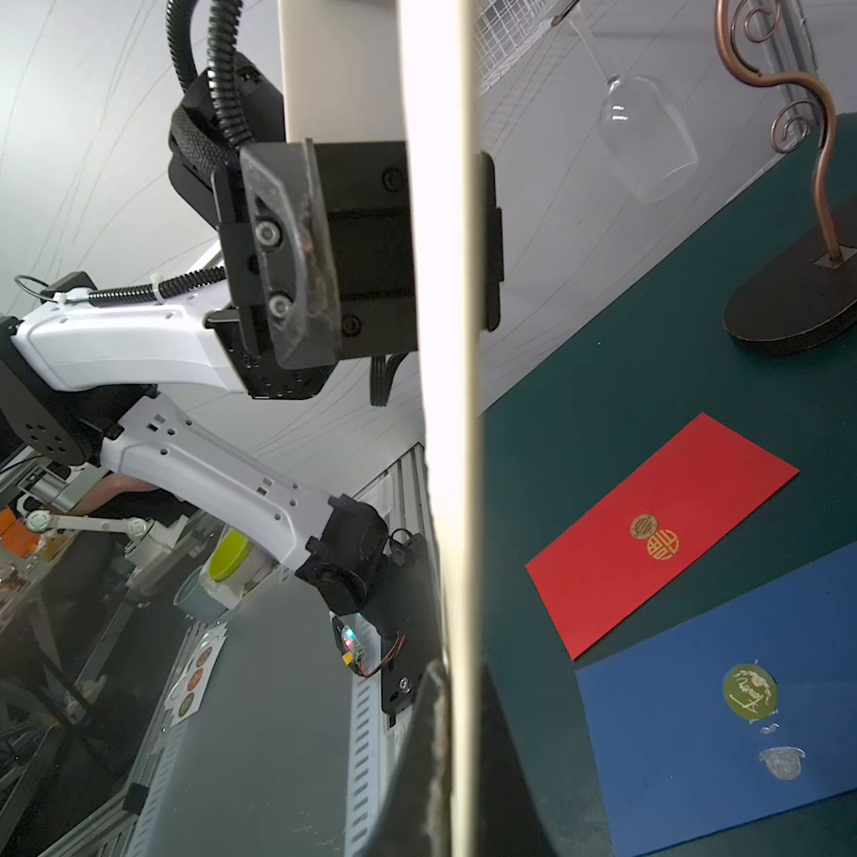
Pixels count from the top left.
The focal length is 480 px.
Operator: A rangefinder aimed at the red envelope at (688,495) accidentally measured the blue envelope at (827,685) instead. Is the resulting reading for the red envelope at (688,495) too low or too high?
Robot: too low
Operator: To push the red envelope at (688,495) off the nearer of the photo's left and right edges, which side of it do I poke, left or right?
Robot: left
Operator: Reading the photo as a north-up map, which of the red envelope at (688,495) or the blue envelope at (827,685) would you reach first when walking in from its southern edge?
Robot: the blue envelope
